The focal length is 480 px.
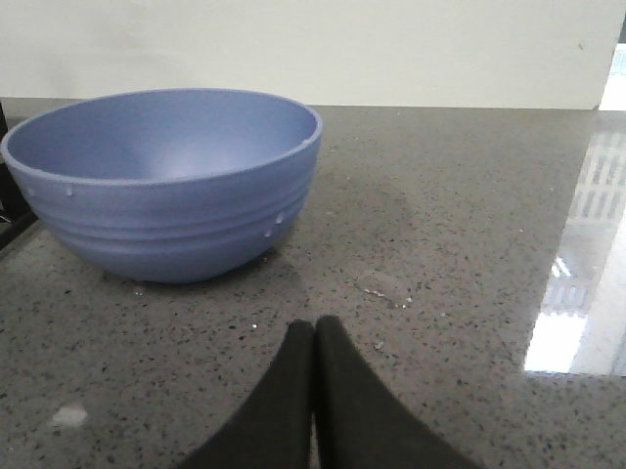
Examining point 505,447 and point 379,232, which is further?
point 379,232

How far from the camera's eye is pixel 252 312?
0.226 meters

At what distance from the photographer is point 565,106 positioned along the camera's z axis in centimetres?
53.9

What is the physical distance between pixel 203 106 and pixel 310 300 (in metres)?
0.144

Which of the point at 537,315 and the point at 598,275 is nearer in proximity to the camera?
the point at 537,315

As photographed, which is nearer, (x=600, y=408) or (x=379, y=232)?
(x=600, y=408)

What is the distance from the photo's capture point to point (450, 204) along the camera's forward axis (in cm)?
33.0

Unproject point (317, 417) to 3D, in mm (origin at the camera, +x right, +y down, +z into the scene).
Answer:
(0, 38, 95)

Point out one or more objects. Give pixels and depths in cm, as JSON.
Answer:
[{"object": "countertop", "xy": [577, 294], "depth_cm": 24.2}]

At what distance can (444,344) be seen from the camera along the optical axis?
209 mm

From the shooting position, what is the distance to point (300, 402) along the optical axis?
78mm

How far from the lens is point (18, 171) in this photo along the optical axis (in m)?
0.186

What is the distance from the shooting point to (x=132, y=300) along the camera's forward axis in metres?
0.233

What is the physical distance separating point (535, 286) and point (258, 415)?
0.212 metres

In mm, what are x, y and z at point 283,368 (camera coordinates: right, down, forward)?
(-6, 27, 89)

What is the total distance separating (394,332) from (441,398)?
0.126ft

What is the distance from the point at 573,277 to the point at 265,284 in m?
0.162

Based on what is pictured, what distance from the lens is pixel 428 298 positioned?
0.237 metres
